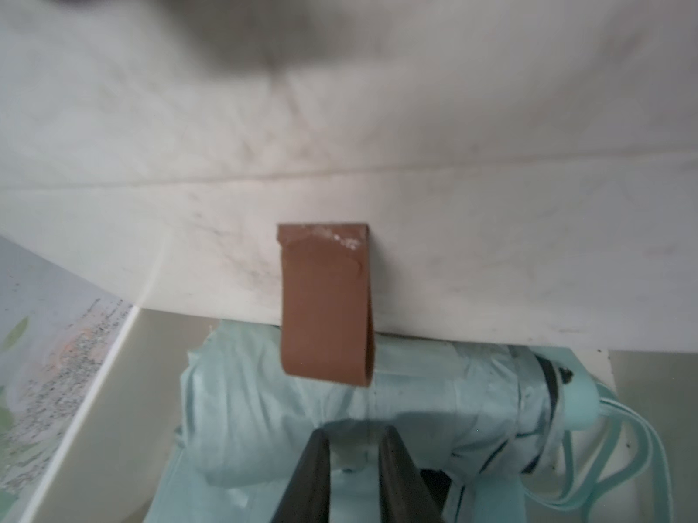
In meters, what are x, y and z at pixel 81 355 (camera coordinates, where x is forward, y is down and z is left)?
(0.233, 0.071, 0.217)

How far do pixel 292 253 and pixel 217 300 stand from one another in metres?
0.062

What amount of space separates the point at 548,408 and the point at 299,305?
0.093 meters

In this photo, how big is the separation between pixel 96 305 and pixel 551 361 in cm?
33.4

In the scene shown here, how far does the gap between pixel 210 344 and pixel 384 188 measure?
0.096m

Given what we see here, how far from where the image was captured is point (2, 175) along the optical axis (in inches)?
2.55

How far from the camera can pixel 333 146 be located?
0.149 feet

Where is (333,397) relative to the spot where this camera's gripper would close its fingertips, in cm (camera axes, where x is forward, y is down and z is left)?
(0.3, -1.1, 0.5)

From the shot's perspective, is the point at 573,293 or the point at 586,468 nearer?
the point at 573,293

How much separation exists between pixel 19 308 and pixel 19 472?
15.2cm

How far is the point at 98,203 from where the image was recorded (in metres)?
0.068

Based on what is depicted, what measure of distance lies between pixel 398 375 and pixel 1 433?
1.018 feet

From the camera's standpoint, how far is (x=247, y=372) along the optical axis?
10.4 cm

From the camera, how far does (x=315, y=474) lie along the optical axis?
0.072 metres

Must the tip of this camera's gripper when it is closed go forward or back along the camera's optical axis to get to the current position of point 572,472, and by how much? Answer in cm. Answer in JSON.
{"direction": "forward", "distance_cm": 3.9}

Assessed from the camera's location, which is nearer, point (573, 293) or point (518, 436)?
point (573, 293)

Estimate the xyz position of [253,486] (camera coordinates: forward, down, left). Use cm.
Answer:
(10.6, 7.8, 3.6)

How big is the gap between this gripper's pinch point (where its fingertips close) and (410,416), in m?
0.022

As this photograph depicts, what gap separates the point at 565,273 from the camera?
6.3 centimetres

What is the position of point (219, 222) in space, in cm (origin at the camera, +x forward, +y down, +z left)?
(6.5, -0.8, 2.9)

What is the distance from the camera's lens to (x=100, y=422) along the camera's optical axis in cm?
12.5

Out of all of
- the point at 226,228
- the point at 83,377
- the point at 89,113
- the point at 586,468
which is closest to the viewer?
the point at 89,113

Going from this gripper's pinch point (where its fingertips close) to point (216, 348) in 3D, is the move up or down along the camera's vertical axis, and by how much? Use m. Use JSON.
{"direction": "up", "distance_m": 0.022}

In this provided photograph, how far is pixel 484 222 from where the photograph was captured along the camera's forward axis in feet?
0.176

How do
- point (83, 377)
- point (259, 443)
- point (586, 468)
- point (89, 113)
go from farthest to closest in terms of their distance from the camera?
point (83, 377)
point (586, 468)
point (259, 443)
point (89, 113)

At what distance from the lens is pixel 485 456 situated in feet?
0.326

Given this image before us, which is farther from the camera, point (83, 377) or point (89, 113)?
point (83, 377)
